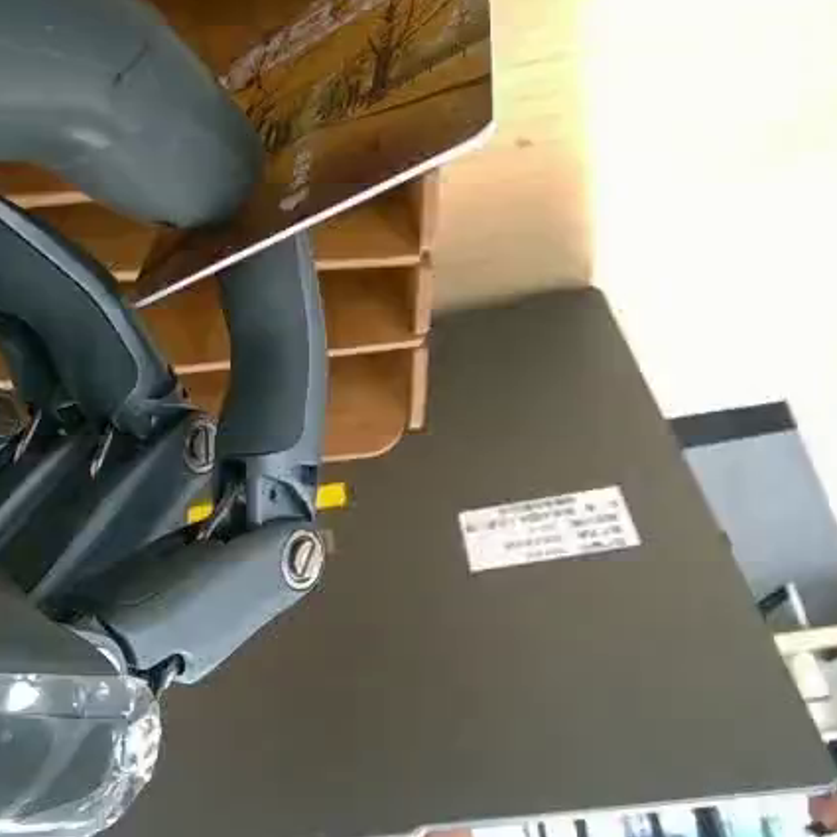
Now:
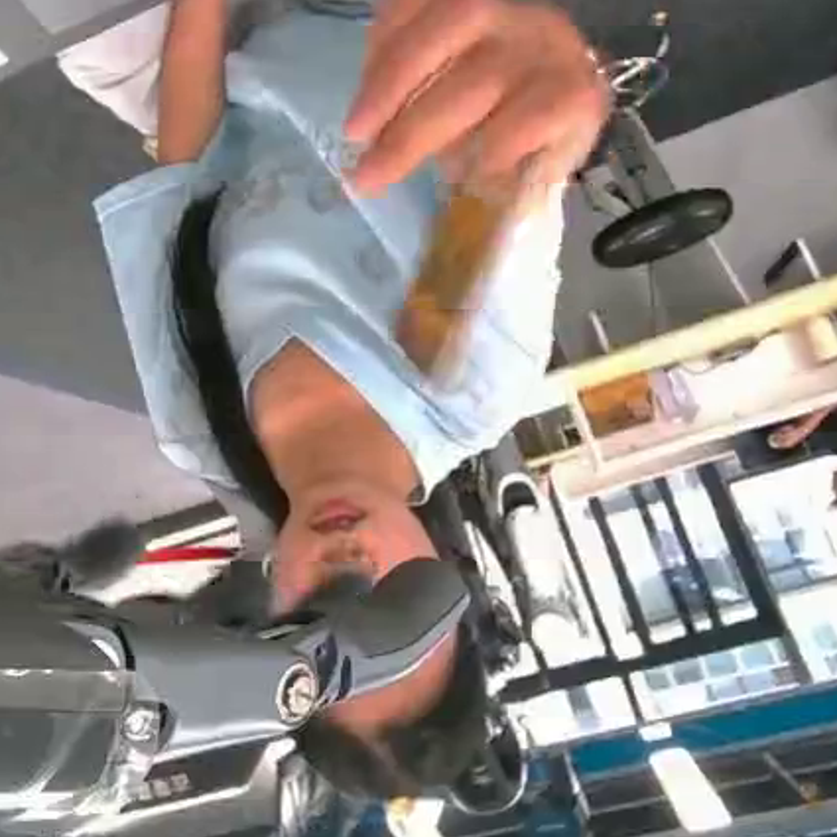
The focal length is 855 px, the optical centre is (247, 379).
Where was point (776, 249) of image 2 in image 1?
[769, 586]
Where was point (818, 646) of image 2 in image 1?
out of view
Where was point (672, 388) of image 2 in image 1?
hidden
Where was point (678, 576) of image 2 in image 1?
out of view
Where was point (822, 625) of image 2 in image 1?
out of view
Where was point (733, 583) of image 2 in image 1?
out of view
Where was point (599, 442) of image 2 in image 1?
hidden
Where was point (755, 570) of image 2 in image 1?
out of view
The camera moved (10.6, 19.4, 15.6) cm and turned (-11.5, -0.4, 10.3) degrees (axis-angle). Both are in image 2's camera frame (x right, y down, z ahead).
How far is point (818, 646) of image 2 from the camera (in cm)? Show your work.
Match in image 1: out of view, so can't triangulate
Depth ≈ 368.0 cm
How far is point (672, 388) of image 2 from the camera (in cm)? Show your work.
Match in image 1: hidden, so can't triangulate
Depth ≈ 274.7 cm
